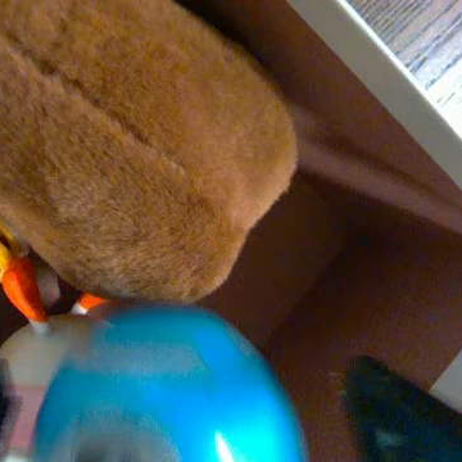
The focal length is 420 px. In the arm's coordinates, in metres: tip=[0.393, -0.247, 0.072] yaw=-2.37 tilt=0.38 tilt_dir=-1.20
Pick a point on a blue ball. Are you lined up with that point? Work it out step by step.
Blue ball: at (155, 372)
Where the gripper would land: (179, 379)
Error right in the picture ≈ -0.007 m
Error up in the picture ≈ 0.008 m
Picture right, in the arm's axes = (cos(yaw), sin(yaw)) = (cos(-2.37), sin(-2.37)) = (-0.717, -0.697)
Picture up, in the arm's axes = (-sin(yaw), cos(yaw)) = (0.697, -0.717)
Move = error right * picture right + error up * picture up = -0.007 * (-0.717, -0.697) + 0.008 * (0.697, -0.717) = (0.011, -0.001) m
Goal = tip + move = (0.393, -0.247) + (0.011, -0.001) = (0.404, -0.248) m
Distance to move = sqrt(0.011^2 + (-0.001)^2) = 0.011 m
Lined up (within 0.02 m)? 0.011 < 0.02, so yes
